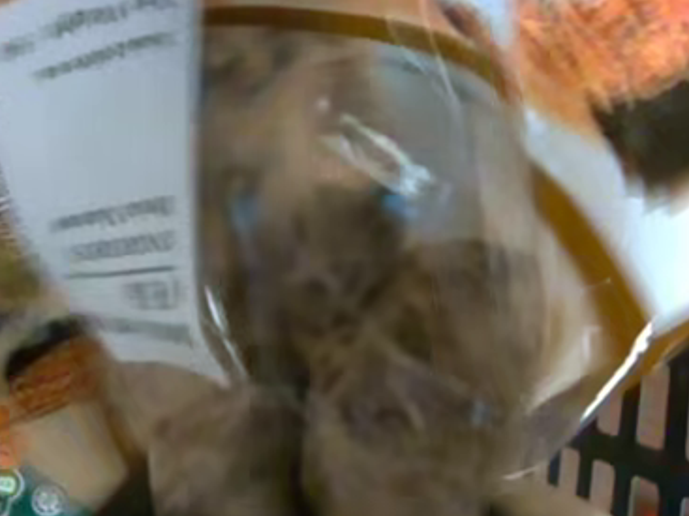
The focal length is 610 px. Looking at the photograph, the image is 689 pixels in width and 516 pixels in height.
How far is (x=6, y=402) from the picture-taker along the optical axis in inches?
9.19

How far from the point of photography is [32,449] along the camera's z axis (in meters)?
0.239

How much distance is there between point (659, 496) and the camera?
0.605ft

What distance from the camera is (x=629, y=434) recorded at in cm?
20.1

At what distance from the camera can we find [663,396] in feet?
0.616

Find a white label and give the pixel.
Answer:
[94,158]

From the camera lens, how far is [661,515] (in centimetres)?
18.2

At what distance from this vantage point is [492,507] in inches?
2.74

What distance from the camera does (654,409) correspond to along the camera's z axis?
19.2 cm
